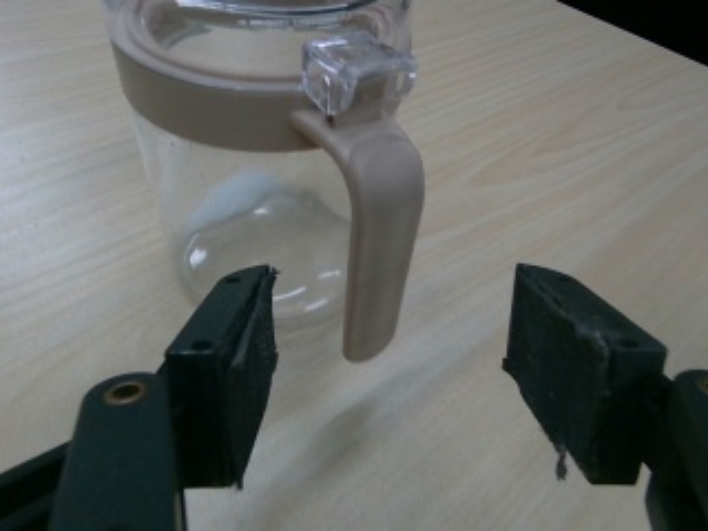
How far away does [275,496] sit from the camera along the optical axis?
138mm

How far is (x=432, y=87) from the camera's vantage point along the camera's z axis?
309mm

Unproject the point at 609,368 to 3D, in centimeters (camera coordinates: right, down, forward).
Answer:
(3.7, 1.5, 6.9)

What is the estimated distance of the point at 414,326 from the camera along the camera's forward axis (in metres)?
0.183

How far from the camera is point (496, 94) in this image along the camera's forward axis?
0.313 metres

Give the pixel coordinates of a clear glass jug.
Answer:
[220, 167]

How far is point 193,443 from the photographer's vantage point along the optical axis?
0.237 feet

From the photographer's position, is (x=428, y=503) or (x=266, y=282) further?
(x=428, y=503)

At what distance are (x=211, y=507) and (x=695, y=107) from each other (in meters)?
0.389

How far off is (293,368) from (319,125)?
0.090 m

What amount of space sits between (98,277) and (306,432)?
0.100m

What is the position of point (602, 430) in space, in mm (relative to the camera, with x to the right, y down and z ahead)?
(38, 25, 72)

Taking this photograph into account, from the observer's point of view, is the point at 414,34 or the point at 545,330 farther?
the point at 414,34

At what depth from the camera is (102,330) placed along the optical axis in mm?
167

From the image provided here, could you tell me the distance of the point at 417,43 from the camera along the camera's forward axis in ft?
1.153

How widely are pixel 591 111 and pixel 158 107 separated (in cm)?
28.9

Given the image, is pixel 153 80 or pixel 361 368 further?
pixel 361 368

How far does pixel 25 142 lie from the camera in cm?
22.8
